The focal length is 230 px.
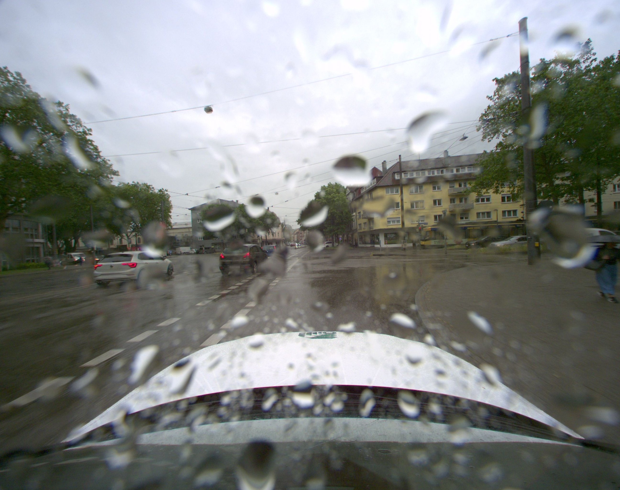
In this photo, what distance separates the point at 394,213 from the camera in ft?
139

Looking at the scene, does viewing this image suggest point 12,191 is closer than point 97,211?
Yes

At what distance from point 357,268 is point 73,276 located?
12225 millimetres

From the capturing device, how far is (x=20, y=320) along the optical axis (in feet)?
16.8

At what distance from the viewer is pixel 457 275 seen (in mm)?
9184

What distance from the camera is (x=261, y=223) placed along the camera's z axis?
7526 cm

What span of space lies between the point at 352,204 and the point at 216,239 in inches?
1722

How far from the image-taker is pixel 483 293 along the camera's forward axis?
20.6ft

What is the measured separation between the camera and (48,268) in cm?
2864

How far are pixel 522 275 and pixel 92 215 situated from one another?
86.7 meters

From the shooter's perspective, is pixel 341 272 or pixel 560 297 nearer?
pixel 560 297

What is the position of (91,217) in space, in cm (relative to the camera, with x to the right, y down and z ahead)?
(-5332, -624, 5553)

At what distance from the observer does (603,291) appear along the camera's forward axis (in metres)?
5.40

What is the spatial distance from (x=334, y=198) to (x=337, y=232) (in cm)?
697

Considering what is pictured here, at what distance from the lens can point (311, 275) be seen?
11276 millimetres

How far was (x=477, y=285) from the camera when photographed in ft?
23.7

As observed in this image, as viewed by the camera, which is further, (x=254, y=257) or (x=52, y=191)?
(x=52, y=191)

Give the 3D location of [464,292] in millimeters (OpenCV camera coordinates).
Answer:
(4177, 1328, 6442)

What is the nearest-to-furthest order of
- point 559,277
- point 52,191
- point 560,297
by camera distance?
1. point 560,297
2. point 559,277
3. point 52,191

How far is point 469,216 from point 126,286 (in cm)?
4709

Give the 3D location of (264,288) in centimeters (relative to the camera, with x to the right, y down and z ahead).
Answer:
(-174, 156, 817)

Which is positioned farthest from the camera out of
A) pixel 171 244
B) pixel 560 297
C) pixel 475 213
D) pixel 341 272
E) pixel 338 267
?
pixel 171 244

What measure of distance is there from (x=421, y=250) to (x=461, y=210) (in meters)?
17.6
